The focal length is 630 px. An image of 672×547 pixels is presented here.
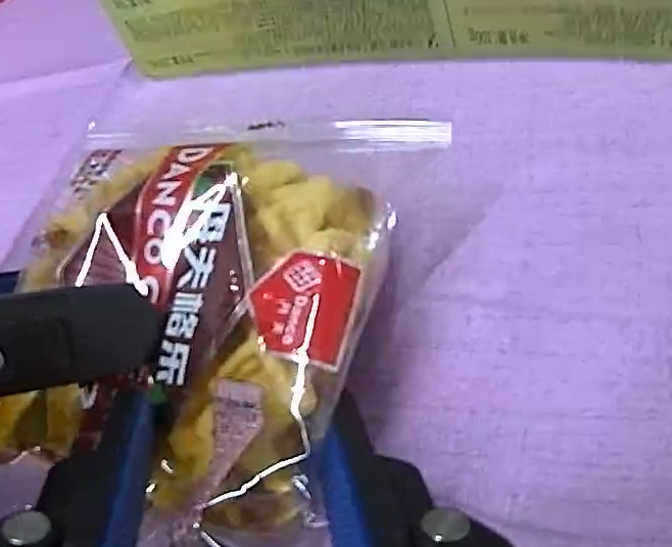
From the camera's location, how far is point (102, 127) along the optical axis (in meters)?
0.244

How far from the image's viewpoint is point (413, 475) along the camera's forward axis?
0.320 ft

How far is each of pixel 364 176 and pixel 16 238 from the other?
0.133 metres

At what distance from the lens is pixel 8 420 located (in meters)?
0.119

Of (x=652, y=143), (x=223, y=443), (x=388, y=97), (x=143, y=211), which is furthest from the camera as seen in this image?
(x=388, y=97)

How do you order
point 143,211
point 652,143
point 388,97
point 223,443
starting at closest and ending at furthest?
point 223,443
point 143,211
point 652,143
point 388,97

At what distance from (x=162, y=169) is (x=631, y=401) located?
0.382ft

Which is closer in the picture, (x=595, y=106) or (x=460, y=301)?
(x=460, y=301)

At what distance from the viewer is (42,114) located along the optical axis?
26.8cm

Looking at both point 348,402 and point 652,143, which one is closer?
point 348,402

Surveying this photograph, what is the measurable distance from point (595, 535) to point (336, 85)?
0.542 feet

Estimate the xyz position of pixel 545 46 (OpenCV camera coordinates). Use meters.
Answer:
(0.071, -0.073, 0.190)

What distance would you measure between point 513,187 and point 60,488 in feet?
0.437

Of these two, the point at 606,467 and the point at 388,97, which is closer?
the point at 606,467

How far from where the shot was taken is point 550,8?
0.581ft

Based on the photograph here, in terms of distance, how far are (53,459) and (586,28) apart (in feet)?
0.632

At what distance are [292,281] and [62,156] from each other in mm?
166

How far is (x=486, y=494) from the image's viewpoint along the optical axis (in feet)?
0.398

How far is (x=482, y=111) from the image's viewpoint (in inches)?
7.33

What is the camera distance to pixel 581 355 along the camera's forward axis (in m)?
0.133

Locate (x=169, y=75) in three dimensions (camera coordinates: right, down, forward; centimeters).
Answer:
(-6.9, -8.4, 24.9)

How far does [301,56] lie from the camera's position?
0.735ft

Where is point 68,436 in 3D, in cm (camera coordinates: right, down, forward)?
(-5.5, 3.5, 12.1)
